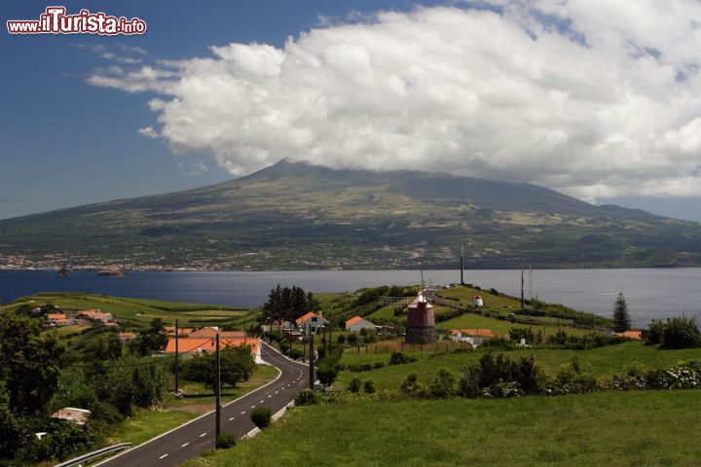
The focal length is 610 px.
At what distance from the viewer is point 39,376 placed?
43.6 m

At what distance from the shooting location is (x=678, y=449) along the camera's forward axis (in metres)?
24.4

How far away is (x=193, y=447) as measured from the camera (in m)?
39.0

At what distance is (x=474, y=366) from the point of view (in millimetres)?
42781

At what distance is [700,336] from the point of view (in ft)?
168

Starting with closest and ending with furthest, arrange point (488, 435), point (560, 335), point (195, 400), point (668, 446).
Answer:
point (668, 446)
point (488, 435)
point (195, 400)
point (560, 335)

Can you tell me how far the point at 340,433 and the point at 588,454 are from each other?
1298cm

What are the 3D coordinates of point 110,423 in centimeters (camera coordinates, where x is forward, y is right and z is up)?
(4519, -1767, -1401)

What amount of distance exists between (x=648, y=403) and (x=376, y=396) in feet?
57.1

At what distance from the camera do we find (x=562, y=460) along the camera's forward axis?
24453 millimetres

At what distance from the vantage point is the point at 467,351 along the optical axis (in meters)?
63.2

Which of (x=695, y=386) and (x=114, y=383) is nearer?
(x=695, y=386)

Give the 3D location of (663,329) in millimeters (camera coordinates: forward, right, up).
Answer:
(53750, 27412, -8398)

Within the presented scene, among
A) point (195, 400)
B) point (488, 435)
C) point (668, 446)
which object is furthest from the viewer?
point (195, 400)

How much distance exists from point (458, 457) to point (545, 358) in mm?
31673

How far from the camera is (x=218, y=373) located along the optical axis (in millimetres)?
36094

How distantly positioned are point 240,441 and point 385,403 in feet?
36.1

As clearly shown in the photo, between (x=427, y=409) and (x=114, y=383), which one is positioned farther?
(x=114, y=383)

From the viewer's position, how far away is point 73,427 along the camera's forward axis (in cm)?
4100

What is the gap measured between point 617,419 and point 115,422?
34.6 m

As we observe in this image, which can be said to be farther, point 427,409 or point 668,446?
point 427,409

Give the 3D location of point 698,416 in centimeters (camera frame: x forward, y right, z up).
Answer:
(3016, 1710, -902)

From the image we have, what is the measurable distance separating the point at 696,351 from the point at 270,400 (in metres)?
35.9
